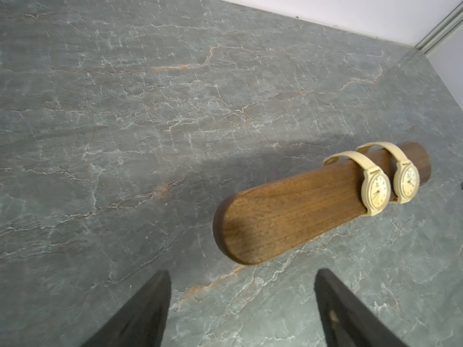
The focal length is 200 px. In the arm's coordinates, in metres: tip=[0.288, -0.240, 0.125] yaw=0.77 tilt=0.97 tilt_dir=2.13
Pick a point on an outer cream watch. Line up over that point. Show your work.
Outer cream watch: at (376, 184)
Going straight down, the gripper lands at: (206, 279)
Offset right in the picture: about 0.128 m
Offset up in the picture: about 0.068 m
Picture right, in the arm's axes = (cos(yaw), sin(yaw)) = (cos(0.77), sin(0.77)) = (0.718, 0.696)
Picture up, in the arm's axes = (-sin(yaw), cos(yaw)) = (-0.696, 0.718)
Move = offset right * picture right + offset up * picture up = 0.128 * (0.718, 0.696) + 0.068 * (-0.696, 0.718) = (0.045, 0.138) m
Goal = tip + move = (0.288, -0.240) + (0.045, 0.138) = (0.333, -0.102) m
Length of the move = sqrt(0.045^2 + 0.138^2) = 0.145 m
Already lined up (within 0.02 m)? 0.145 >= 0.02, so no
